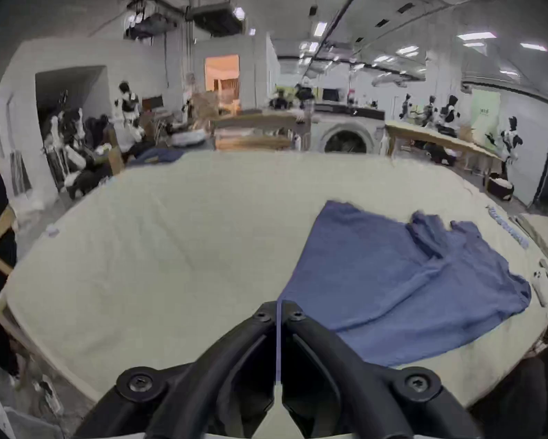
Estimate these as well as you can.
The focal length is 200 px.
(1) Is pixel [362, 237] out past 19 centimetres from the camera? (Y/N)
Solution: Y
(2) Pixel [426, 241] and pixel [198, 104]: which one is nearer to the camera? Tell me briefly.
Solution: The closer one is pixel [426, 241].
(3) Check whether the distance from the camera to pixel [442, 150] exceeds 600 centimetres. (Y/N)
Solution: N
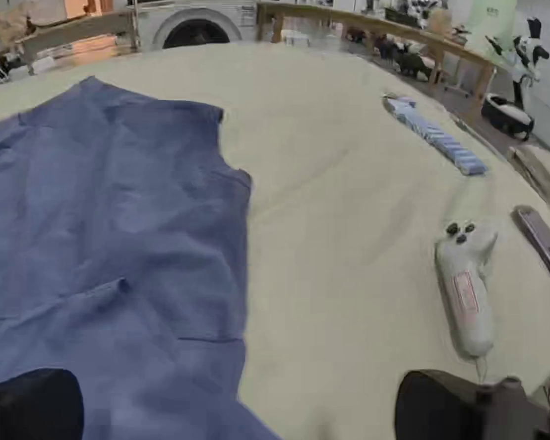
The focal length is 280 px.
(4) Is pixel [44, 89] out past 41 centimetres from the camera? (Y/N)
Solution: Y
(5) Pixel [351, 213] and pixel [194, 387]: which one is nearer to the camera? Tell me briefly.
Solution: The closer one is pixel [194, 387].
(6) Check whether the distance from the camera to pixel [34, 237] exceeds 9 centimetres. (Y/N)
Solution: Y
